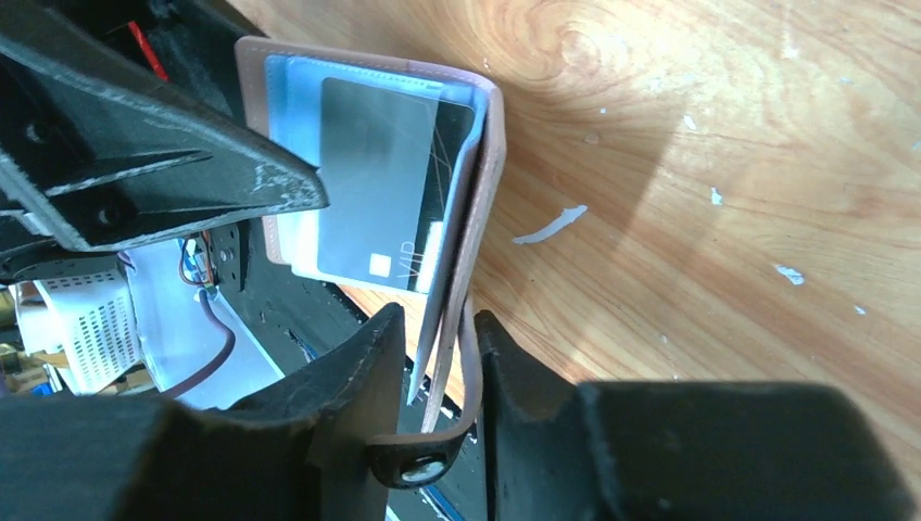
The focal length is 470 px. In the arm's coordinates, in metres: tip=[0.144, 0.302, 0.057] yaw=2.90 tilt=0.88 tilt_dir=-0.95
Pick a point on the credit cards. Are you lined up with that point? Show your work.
Credit cards: at (380, 185)
Spot straight below the gripper: (446, 309)
Offset right in the image ≈ -0.042 m
Offset up in the image ≈ 0.034 m
Image right, in the arm's axes = (cos(yaw), sin(yaw)) = (cos(2.90), sin(2.90)) = (-0.971, 0.239)
Image up, in the arm's axes = (-sin(yaw), cos(yaw)) = (-0.239, -0.971)
Move = offset right × image right + offset up × image up = -0.042 × (-0.971, 0.239) + 0.034 × (-0.239, -0.971) = (0.033, -0.043) m
Goal = tip + move = (0.144, 0.302) + (0.033, -0.043) = (0.177, 0.259) m
Distance to move = √(0.033² + (-0.043)²) = 0.054 m
Lined up (within 0.02 m)? 0.054 ≥ 0.02, so no
